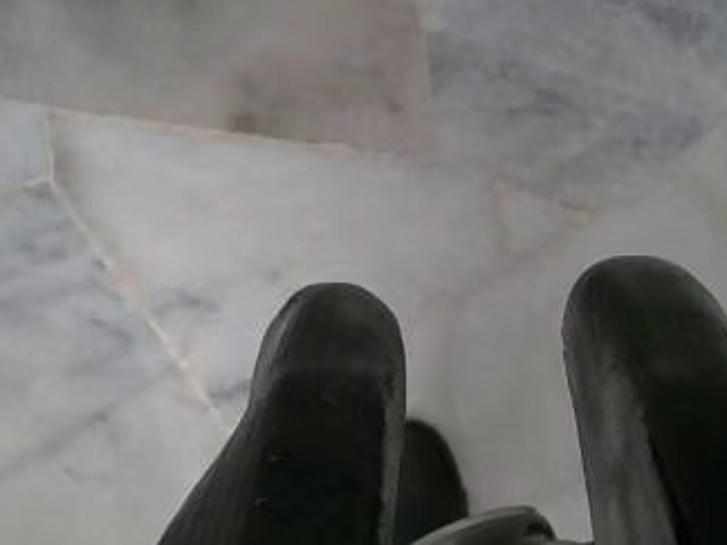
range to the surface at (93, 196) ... 0.658 metres.
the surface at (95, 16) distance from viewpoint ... 0.661 metres.
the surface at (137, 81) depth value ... 0.658 metres.
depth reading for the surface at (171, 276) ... 0.654 metres.
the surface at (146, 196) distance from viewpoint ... 0.656 metres.
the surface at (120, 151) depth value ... 0.658 metres.
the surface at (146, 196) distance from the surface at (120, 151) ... 0.037 metres.
